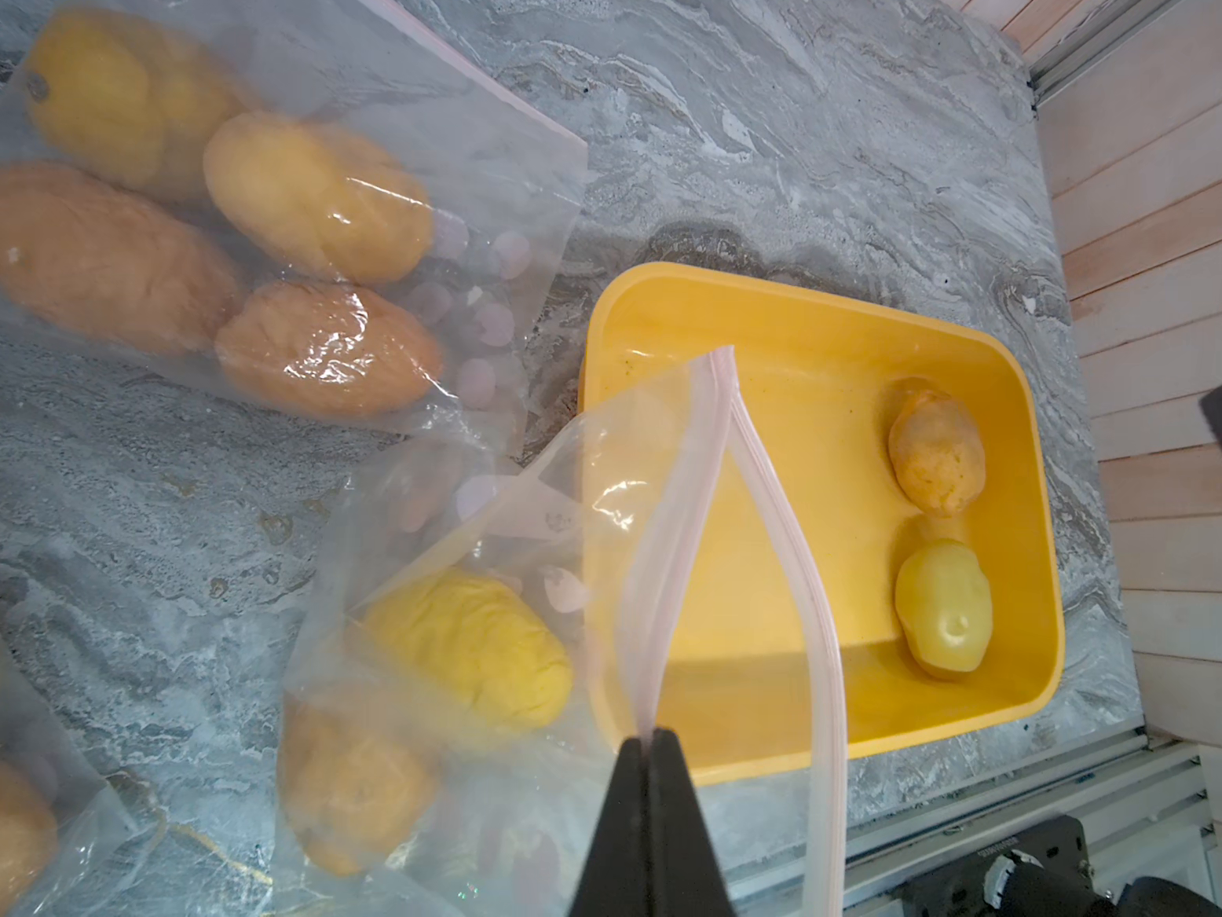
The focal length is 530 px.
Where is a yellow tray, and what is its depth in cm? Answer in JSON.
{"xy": [828, 355], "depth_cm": 39.1}
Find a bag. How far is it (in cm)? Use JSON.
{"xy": [251, 198], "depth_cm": 20.5}
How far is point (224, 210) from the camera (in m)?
0.212
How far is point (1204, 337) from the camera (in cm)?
52.1
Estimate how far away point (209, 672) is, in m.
0.236
